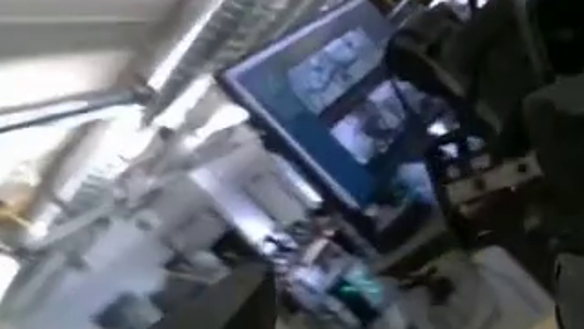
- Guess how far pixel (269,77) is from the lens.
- The camera is separated from pixel (269,77) by 1306 millimeters.
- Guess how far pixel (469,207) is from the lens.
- The camera is separated from pixel (469,207) by 266 millimeters.
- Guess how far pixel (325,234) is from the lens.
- The camera is separated from pixel (325,234) by 4997 millimeters.
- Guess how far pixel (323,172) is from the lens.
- The camera is separated from pixel (323,172) by 1236 millimeters.
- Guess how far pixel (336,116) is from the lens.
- The camera is separated from pixel (336,116) by 1354 millimeters.
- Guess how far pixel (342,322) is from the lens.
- The camera is separated from pixel (342,322) by 4861 millimeters.
